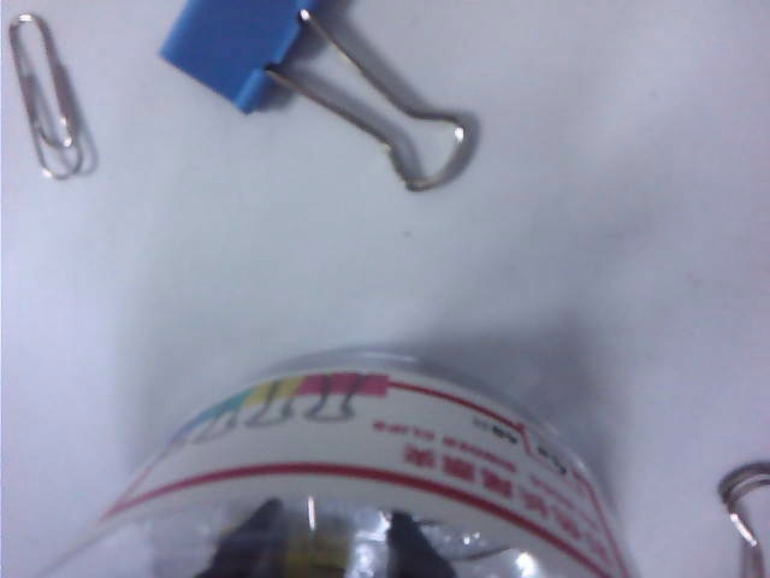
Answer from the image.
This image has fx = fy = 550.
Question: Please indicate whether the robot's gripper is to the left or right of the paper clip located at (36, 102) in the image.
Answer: right

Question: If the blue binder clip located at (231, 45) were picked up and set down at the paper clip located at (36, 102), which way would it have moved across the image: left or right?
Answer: left

